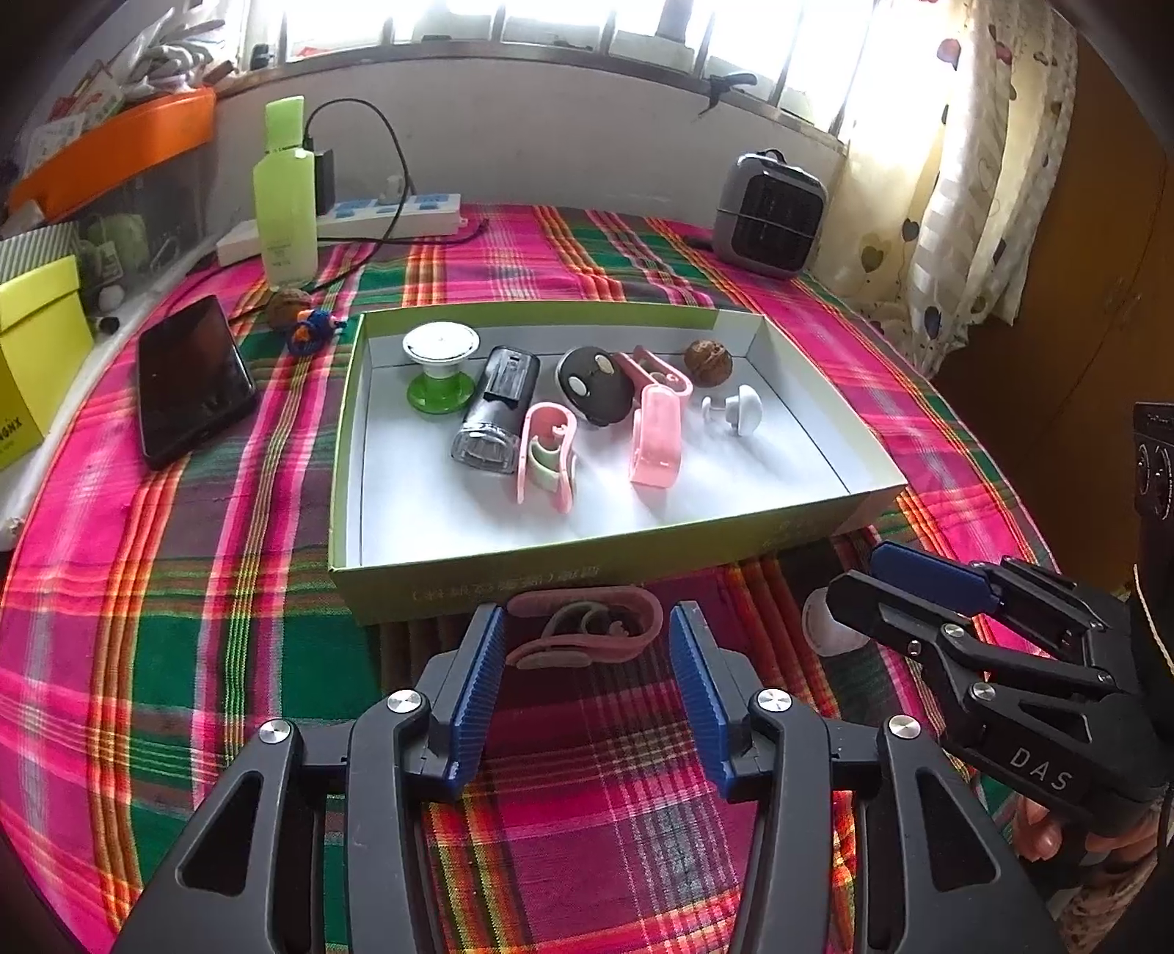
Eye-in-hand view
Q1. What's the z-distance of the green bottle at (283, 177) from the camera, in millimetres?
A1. About 198 mm

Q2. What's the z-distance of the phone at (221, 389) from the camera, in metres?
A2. About 0.177 m

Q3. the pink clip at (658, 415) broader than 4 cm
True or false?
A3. False

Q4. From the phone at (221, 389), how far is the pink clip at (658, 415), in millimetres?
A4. About 226 mm

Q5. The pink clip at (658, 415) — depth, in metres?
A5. About 0.189 m

